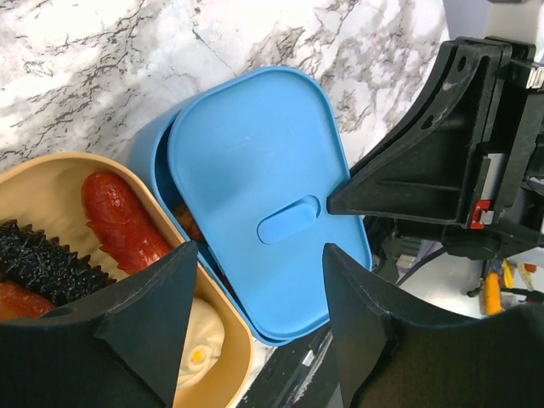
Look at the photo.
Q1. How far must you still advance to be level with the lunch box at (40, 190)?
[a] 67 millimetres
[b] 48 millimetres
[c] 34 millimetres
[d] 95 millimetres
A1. [c]

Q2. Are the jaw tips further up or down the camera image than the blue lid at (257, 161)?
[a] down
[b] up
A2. [a]

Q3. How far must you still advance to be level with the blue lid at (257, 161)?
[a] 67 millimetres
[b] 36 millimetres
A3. [a]

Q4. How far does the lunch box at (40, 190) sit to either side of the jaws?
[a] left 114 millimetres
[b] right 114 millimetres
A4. [a]

